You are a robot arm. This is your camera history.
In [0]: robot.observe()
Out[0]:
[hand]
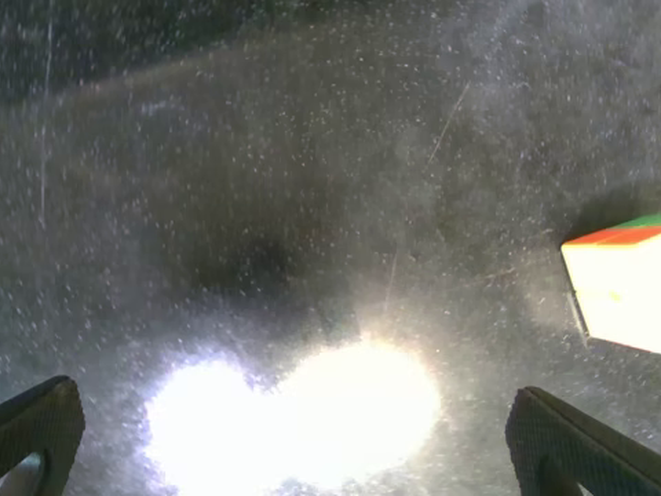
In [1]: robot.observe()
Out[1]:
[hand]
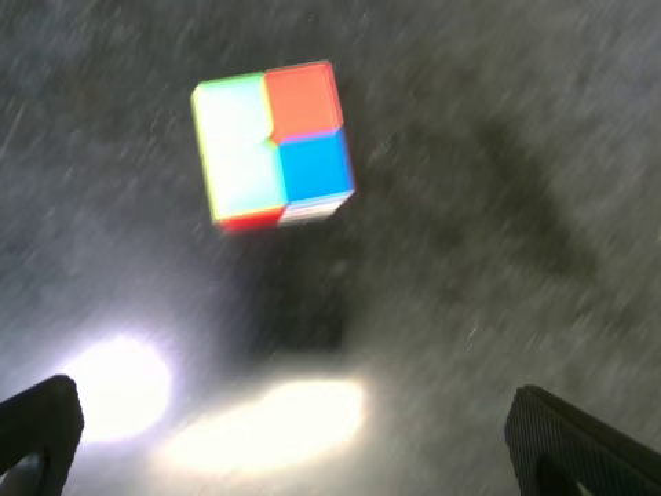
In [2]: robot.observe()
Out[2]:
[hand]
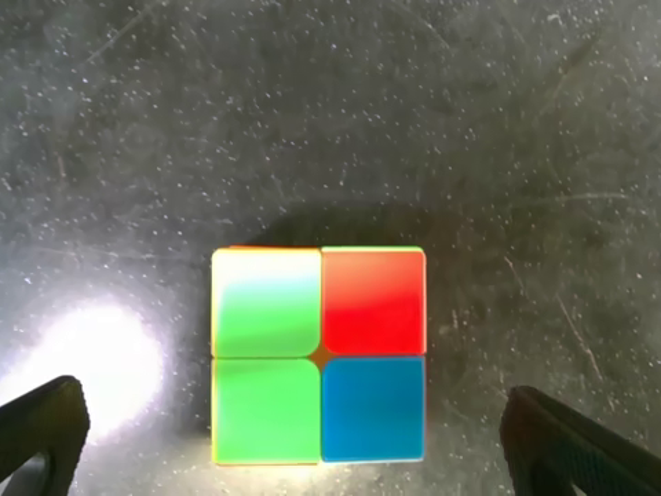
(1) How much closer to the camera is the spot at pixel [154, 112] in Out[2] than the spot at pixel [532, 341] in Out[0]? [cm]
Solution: 9.0
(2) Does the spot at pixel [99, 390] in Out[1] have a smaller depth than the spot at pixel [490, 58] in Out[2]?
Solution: No
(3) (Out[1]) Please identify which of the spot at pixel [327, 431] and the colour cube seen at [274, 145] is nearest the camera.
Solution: colour cube seen at [274, 145]
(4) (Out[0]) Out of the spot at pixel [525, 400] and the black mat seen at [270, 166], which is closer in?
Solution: spot at pixel [525, 400]
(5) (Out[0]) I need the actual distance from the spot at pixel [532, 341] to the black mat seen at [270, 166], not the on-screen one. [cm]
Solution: 16.1
